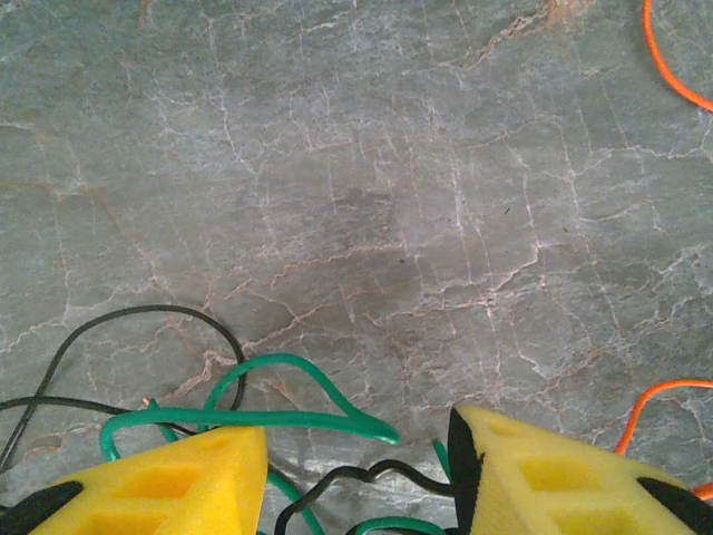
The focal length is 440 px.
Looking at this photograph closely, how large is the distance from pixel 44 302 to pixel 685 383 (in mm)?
199

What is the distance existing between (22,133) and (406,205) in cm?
11.6

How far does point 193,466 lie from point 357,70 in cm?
11.0

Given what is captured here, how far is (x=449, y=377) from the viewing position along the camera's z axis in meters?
0.14

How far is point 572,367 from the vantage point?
136 millimetres

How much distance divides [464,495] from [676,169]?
0.382 ft

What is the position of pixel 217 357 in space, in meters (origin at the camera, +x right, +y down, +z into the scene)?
(-0.041, 0.027, 0.135)

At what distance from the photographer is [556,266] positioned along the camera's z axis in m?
0.13

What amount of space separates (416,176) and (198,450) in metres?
0.09

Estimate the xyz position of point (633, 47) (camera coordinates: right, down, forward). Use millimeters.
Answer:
(83, -65, 128)

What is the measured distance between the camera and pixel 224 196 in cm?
13.1

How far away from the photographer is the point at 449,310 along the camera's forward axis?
0.13m

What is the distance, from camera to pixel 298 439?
0.14 m

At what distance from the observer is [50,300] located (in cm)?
13.3

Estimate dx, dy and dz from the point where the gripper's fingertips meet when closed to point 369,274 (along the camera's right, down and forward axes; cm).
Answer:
(0.4, -3.3, 3.9)

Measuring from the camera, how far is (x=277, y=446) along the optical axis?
0.14 m

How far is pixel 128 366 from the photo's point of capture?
0.14 metres

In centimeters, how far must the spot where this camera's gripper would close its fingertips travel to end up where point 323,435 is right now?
4.8

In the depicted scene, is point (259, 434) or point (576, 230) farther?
point (576, 230)

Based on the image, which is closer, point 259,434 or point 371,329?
point 259,434

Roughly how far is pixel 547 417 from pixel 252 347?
0.311 feet

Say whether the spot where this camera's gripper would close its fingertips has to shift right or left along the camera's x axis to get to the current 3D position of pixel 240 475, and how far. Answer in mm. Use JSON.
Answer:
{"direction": "left", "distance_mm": 20}

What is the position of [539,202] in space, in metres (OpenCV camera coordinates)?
(0.057, -0.020, 0.131)

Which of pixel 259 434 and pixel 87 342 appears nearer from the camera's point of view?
pixel 259 434

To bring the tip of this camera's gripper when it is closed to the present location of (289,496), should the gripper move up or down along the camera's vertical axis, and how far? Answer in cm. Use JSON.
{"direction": "down", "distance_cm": 3.7}
